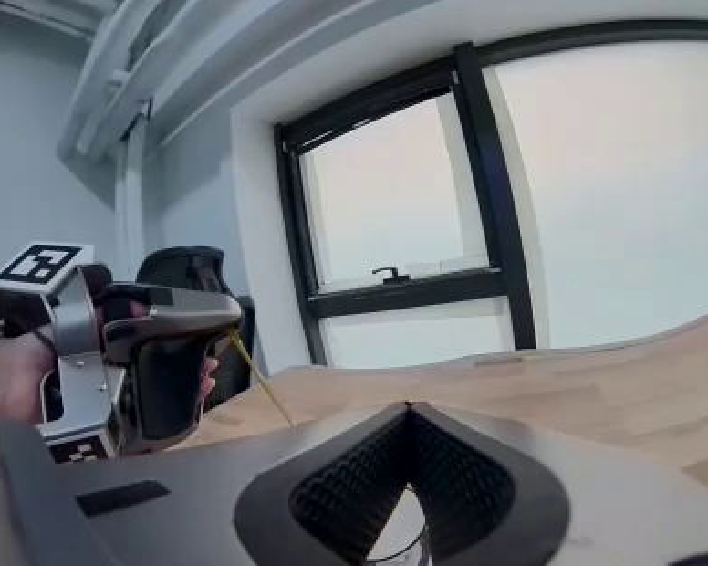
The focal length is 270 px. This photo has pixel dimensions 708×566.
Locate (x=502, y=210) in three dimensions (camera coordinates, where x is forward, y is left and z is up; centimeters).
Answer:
(77.2, -46.7, 23.0)

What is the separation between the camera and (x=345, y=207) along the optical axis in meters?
1.169

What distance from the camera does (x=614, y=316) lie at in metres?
0.690

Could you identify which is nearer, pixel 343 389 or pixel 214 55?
pixel 343 389

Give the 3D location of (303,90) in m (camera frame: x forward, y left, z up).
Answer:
(0.982, 0.232, 0.761)

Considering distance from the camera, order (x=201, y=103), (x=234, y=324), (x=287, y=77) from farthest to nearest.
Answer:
(x=201, y=103), (x=287, y=77), (x=234, y=324)

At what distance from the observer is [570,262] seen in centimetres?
75.3

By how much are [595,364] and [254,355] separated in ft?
3.363

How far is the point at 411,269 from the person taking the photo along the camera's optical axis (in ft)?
3.471

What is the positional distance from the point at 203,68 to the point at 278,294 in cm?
104.2

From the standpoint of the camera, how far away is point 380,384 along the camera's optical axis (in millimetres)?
642

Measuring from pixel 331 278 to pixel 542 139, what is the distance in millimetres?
1025

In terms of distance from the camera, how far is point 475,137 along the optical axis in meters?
0.797

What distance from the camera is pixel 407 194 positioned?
1021 mm

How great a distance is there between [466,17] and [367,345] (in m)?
1.285

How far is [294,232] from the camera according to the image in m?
1.223

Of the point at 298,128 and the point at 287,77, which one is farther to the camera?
the point at 298,128

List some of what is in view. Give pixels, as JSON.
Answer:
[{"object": "cup", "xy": [391, 557]}, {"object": "spoon", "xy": [265, 384]}]
